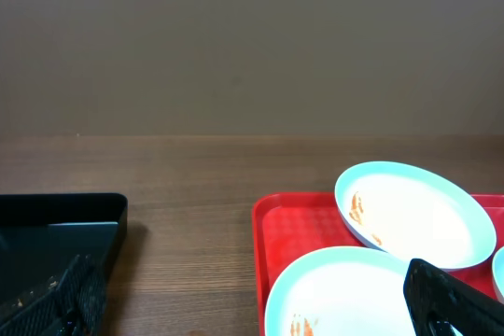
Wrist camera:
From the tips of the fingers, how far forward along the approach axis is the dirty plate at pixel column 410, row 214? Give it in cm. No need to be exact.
27 centimeters
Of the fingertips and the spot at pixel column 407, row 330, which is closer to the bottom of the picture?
the spot at pixel column 407, row 330
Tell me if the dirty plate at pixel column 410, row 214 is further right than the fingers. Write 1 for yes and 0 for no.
1
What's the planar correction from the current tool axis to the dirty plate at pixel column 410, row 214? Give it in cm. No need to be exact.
right: 21 centimeters and down: 16 centimeters
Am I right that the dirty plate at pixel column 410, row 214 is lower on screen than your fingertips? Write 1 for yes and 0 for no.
0
